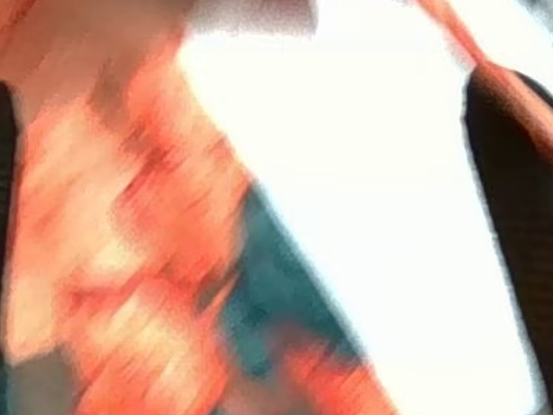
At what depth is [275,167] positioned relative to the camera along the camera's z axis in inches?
16.38

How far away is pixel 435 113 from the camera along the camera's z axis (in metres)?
0.479

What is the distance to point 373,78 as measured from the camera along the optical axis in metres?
0.458

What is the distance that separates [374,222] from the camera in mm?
446
